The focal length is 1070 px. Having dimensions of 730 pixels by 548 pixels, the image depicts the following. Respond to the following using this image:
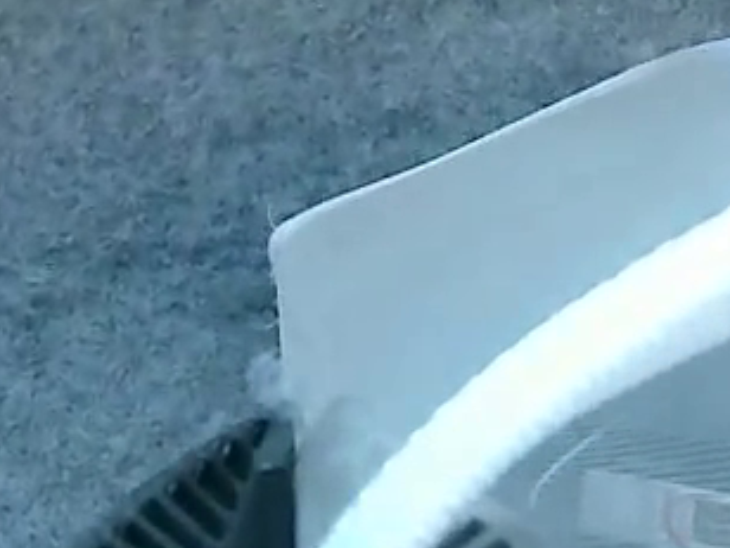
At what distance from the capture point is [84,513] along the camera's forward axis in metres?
0.29

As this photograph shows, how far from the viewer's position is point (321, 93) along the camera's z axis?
1.021 ft

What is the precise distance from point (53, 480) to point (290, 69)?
13.5 centimetres

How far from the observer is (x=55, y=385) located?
11.72 inches

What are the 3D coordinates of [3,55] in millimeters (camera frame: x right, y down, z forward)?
(-111, -67, 327)

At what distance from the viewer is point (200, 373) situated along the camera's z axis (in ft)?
0.96

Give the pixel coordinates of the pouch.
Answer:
(520, 257)

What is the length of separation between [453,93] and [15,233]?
13.4 centimetres

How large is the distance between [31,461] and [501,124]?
0.527 ft

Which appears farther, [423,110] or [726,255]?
[423,110]

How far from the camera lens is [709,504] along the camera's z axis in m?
0.24

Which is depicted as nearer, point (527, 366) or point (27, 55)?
point (527, 366)

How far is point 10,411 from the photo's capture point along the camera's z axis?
0.975 ft

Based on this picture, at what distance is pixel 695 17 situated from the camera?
304 millimetres

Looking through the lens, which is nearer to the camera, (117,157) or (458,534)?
(458,534)

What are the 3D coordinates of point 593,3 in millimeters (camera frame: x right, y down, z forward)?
(65, -77, 309)

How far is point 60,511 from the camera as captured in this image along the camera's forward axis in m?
0.29

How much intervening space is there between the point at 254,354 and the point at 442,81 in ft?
0.31
